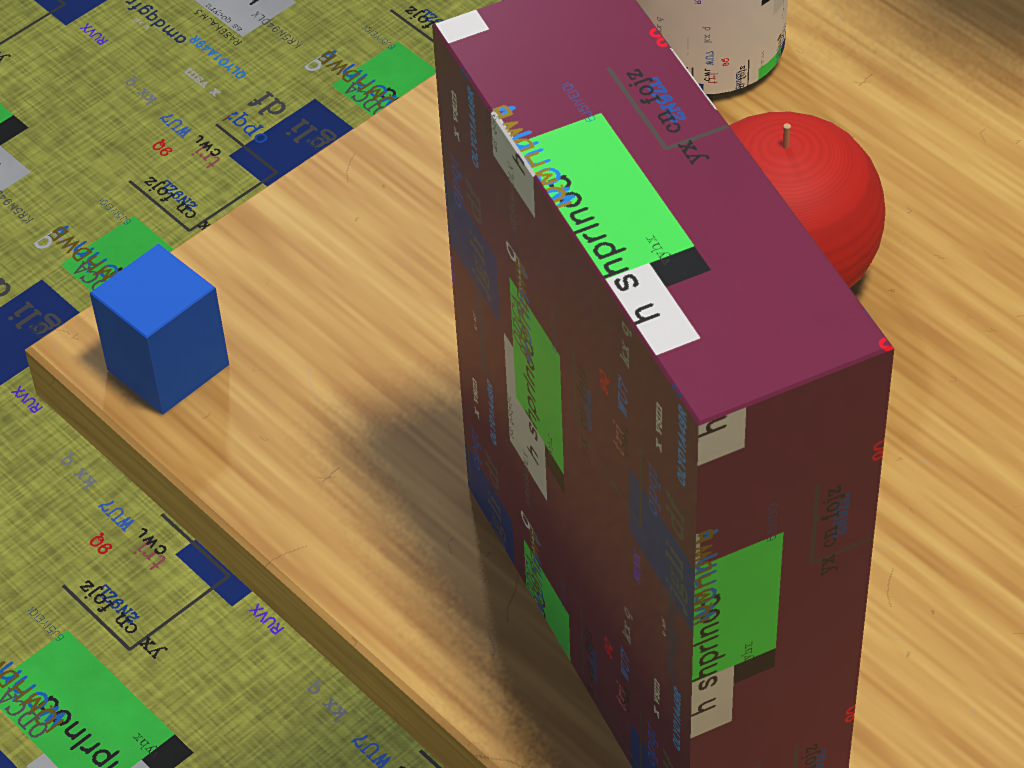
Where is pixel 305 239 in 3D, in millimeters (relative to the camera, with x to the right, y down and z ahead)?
(-79, -55, 1058)

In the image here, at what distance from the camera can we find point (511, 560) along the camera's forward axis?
3.141ft

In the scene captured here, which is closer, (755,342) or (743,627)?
(755,342)

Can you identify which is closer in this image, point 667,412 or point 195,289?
point 667,412

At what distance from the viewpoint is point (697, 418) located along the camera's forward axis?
0.711 metres

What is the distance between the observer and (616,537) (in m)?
0.821

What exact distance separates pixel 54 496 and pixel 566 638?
3.981 feet

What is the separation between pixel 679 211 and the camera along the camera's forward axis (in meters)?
0.757

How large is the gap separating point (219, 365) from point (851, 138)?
243 mm

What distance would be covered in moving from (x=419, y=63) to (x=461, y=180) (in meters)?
1.540

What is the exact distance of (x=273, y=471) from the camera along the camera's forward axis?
98.7 cm

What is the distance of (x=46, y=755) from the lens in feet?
6.356

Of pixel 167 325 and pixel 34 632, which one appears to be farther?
pixel 34 632

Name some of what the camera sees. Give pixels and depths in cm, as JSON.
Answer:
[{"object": "block", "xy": [160, 328], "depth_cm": 97.5}]

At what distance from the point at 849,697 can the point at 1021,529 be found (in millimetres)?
139

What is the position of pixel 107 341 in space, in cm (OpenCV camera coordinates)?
(-14.6, -1.5, 100.2)

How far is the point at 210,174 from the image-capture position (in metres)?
2.290

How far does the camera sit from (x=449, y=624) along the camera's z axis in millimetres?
943
